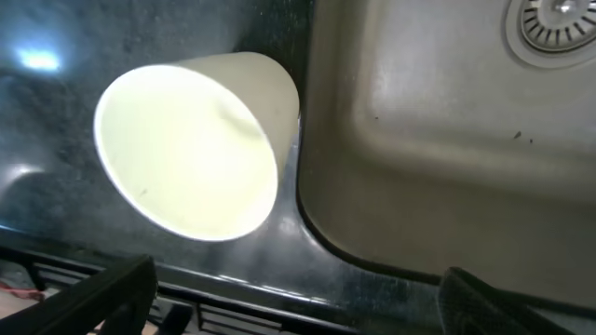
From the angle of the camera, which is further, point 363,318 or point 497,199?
point 497,199

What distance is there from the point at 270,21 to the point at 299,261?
18.9 cm

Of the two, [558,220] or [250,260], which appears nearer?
[250,260]

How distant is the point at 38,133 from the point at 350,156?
0.986ft

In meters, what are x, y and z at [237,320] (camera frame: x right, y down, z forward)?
(-0.062, 0.158, 0.320)

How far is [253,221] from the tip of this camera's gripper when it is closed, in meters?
0.042

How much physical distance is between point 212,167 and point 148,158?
0.029 metres

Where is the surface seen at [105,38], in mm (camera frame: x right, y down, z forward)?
(-121, -84, 192)

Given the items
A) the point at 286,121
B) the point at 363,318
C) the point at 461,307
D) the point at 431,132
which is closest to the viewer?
the point at 461,307

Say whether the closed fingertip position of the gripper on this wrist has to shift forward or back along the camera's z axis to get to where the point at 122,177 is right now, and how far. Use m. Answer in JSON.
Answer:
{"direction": "forward", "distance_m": 0.035}

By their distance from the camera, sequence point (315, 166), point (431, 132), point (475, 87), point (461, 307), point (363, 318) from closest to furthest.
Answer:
point (461, 307), point (315, 166), point (363, 318), point (475, 87), point (431, 132)

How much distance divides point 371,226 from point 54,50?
0.284 meters

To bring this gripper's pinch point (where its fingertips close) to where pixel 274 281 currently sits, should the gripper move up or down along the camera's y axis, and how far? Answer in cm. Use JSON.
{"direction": "down", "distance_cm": 6.9}

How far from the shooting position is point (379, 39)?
323 mm

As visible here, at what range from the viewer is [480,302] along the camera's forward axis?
0.075 metres

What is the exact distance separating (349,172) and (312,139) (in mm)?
131

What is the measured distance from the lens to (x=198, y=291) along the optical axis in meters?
0.303

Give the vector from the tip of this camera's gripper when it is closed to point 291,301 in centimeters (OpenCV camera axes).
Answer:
(-0.5, 9.2, 19.5)

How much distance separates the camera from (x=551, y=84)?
12.45 inches

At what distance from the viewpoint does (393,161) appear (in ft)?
1.214

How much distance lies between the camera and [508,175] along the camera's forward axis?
0.358m

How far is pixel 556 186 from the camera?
35.7cm

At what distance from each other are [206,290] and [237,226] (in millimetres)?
201

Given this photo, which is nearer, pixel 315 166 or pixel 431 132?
pixel 315 166

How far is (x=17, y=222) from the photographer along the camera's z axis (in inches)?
12.52

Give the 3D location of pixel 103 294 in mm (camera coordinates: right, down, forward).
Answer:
(-45, 29, 71)

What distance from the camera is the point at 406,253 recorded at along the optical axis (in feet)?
0.904
